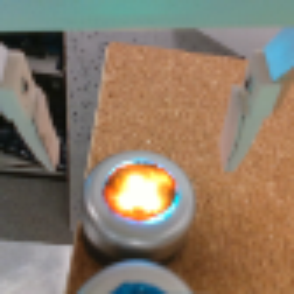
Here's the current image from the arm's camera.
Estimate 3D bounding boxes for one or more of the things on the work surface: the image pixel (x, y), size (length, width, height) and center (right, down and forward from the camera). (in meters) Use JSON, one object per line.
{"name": "silver metal can", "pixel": [120, 239], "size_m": [0.064, 0.063, 0.042], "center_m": [-0.006, 0.041, 0.224]}

